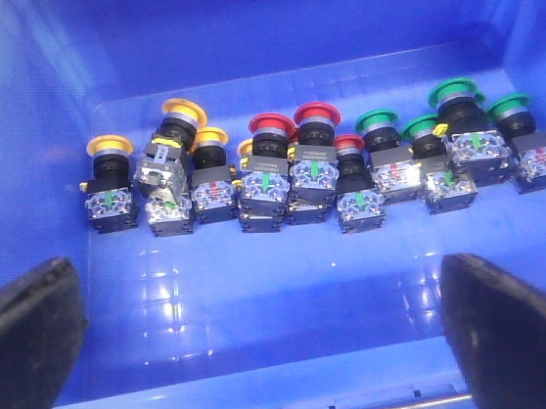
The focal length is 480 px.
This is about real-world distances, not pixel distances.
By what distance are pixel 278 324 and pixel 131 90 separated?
25.7cm

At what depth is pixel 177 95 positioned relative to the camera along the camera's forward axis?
0.462 meters

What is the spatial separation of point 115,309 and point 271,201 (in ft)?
0.482

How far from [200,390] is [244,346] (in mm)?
168

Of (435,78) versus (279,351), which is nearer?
(279,351)

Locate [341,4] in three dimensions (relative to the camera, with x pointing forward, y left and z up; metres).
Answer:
(0.408, -0.058, 0.171)

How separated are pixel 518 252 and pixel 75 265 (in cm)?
33.4

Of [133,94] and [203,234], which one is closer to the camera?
[203,234]

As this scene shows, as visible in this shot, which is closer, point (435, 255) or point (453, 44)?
point (435, 255)

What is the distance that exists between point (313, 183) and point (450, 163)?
0.350ft

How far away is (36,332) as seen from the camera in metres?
0.085

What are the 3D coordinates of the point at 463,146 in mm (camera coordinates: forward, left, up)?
(358, -139, 43)

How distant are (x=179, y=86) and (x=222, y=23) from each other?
84mm

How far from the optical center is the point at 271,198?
0.353 metres

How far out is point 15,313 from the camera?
79mm

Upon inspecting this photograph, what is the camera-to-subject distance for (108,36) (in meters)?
0.394

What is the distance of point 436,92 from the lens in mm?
389

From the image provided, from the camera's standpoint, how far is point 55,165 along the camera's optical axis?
14.01 inches

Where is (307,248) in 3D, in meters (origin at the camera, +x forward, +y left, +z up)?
(0.390, -0.028, -0.035)

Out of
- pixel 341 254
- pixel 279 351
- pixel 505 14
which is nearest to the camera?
pixel 279 351

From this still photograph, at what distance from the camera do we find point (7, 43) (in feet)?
1.021

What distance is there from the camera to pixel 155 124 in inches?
17.66

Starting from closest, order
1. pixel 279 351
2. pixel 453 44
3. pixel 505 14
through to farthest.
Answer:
pixel 279 351 → pixel 505 14 → pixel 453 44
